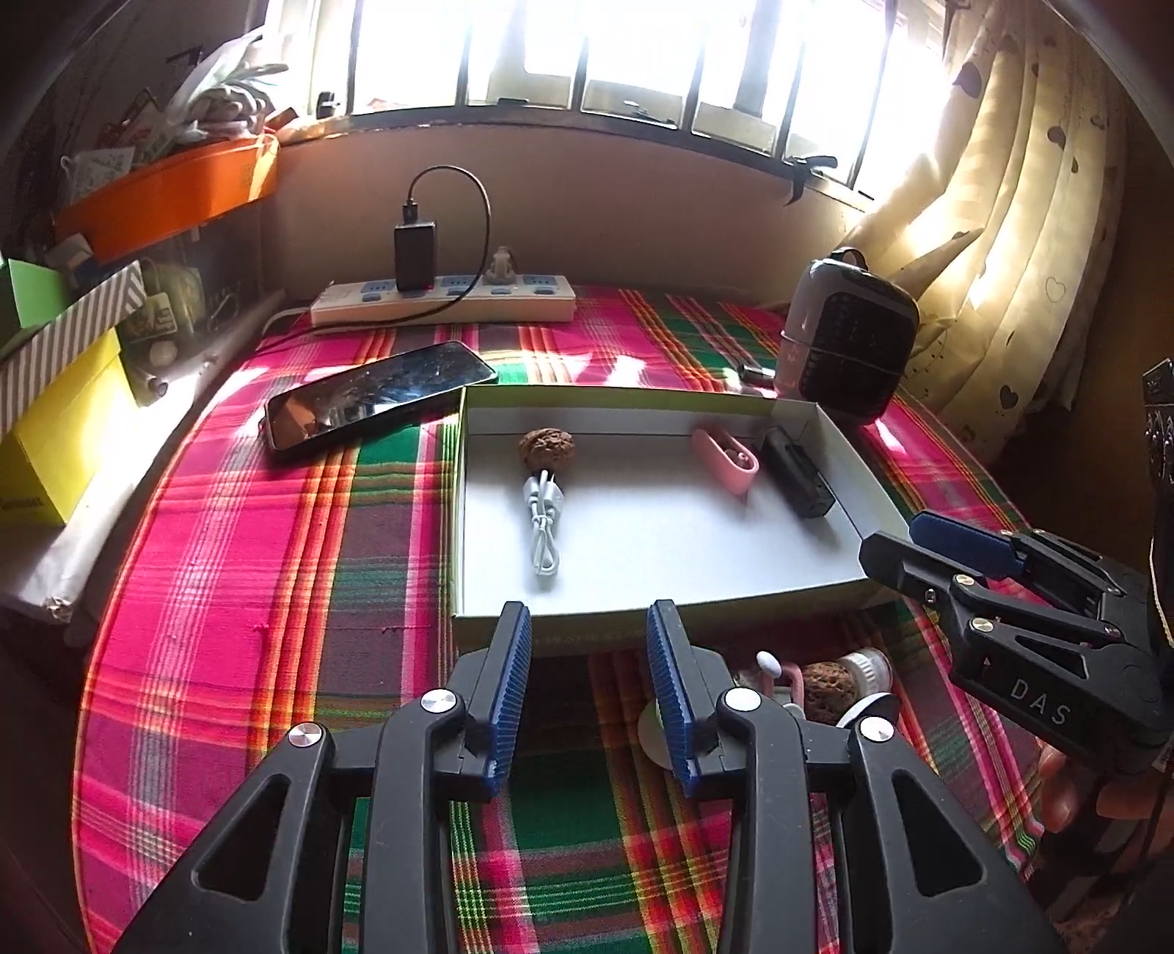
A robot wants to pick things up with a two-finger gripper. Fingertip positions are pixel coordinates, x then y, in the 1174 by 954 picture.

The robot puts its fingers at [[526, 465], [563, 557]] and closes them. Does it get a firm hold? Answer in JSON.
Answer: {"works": false, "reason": "slips"}

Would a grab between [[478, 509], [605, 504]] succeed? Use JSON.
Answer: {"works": true}

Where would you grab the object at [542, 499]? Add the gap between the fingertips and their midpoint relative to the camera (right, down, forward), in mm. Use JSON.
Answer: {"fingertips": [[506, 534], [583, 531]], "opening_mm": 38, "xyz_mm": [-20, 16, 217]}

